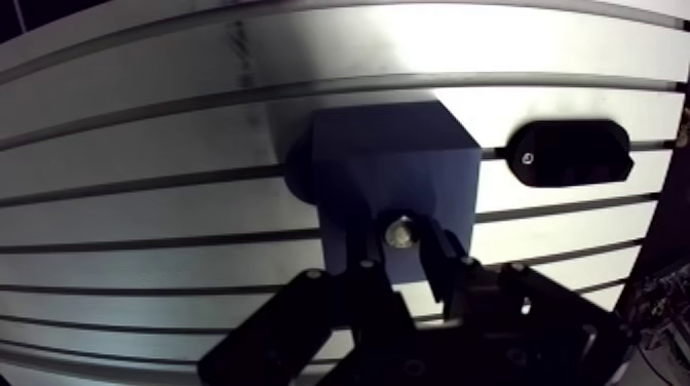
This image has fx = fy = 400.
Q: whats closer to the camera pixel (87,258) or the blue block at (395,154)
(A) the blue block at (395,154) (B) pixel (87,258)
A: (A)
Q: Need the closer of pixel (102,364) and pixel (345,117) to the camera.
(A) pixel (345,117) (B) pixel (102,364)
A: (A)
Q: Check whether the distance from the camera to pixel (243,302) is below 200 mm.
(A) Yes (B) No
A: (B)
